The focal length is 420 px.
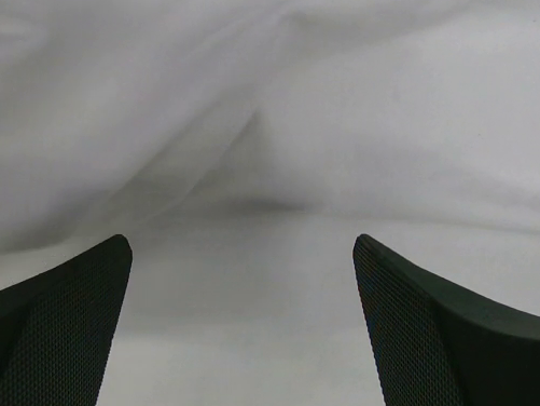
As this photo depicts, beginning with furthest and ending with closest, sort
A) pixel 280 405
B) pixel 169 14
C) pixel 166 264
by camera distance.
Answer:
pixel 280 405 > pixel 166 264 > pixel 169 14

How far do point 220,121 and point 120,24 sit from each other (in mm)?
53

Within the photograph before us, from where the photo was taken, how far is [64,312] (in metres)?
0.100

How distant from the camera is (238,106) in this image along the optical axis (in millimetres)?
173

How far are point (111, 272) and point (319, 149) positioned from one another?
9.9 cm

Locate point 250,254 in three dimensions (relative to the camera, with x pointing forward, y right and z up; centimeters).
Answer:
(19.1, -0.9, -2.3)

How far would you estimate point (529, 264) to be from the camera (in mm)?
216

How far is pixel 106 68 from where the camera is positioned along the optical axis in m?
0.161

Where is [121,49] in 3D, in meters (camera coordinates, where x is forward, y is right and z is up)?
(0.161, -0.058, 0.060)

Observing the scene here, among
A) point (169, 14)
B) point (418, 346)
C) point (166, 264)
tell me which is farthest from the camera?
point (166, 264)

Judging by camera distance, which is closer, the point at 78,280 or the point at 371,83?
the point at 78,280

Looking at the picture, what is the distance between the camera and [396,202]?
19.6cm

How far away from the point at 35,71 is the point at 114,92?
2.9 cm

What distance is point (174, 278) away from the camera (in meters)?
0.188

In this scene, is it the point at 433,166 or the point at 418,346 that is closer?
the point at 418,346

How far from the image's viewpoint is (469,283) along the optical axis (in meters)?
0.213

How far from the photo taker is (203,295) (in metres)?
0.193

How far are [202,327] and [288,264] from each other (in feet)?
0.164

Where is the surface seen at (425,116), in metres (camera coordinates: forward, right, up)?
(0.187, 0.069, 0.038)

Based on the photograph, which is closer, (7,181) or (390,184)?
(7,181)

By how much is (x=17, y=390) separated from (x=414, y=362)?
8.3 centimetres

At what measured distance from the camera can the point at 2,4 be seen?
0.138m

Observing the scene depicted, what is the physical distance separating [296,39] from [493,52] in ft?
0.288
